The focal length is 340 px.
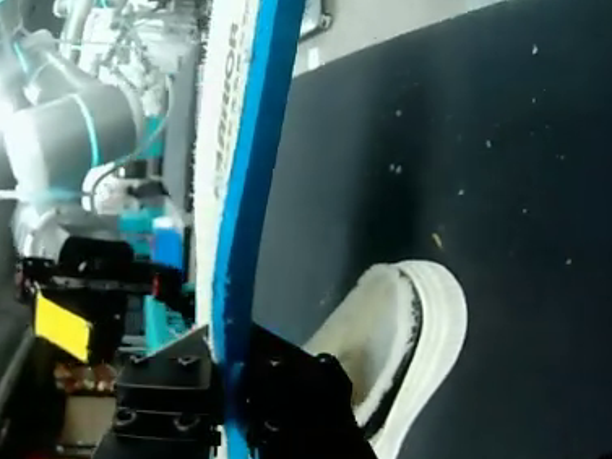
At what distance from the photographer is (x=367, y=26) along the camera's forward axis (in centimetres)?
131.3

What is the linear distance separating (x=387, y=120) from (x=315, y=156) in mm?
122

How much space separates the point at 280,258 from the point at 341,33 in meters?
1.46

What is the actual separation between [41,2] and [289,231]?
4920 mm

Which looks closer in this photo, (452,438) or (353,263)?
(452,438)

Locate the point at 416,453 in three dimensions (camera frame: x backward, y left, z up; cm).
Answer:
(-21.5, -9.5, -17.0)

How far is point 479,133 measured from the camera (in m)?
0.19

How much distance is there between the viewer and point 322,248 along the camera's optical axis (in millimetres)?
362

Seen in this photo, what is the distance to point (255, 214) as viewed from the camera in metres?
0.07

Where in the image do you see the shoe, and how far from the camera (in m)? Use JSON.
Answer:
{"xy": [409, 333], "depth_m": 0.183}

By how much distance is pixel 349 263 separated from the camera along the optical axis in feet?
1.04

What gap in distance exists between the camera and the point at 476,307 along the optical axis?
19.3 centimetres

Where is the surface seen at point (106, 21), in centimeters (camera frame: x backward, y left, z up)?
(-142.0, 106.3, 117.3)

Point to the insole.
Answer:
[245,99]

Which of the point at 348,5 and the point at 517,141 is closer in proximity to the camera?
the point at 517,141

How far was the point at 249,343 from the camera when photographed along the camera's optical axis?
0.309 ft

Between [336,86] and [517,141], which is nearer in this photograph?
[517,141]

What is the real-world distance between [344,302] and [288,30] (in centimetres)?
20.0

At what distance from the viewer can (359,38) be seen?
1375 mm
